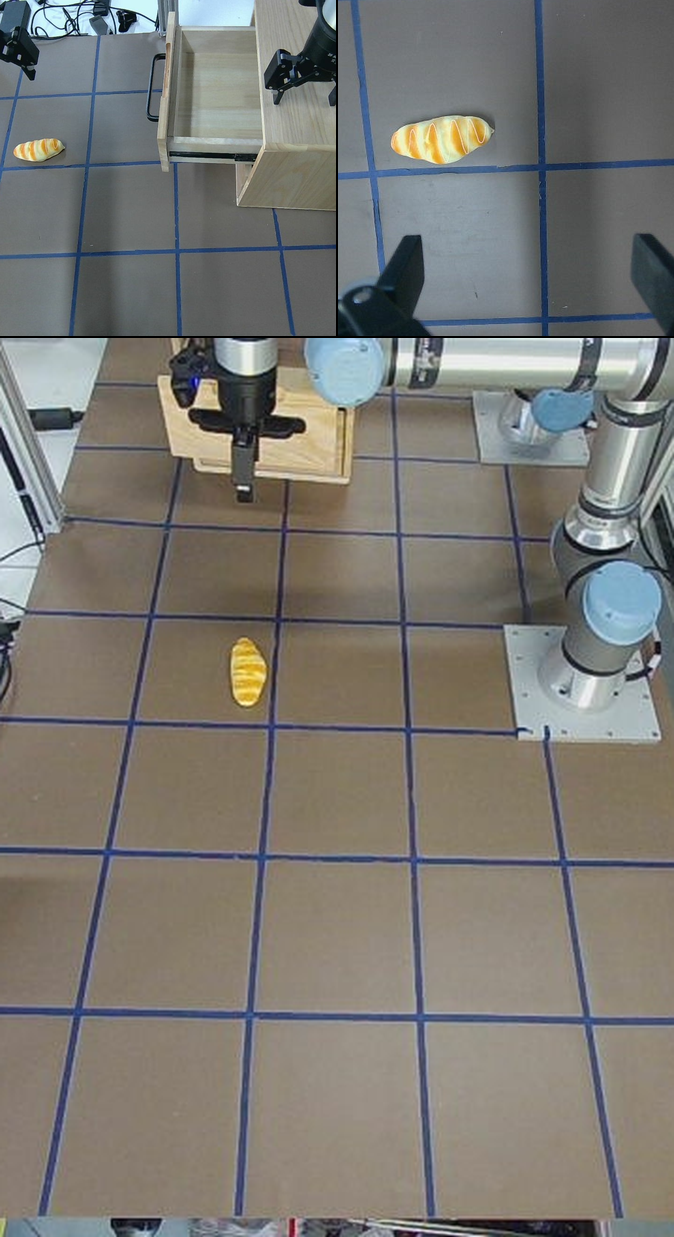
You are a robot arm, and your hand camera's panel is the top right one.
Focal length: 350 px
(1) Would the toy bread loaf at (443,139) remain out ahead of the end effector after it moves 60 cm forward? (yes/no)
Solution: no
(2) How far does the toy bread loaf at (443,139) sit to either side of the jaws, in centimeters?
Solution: 9.4 cm left
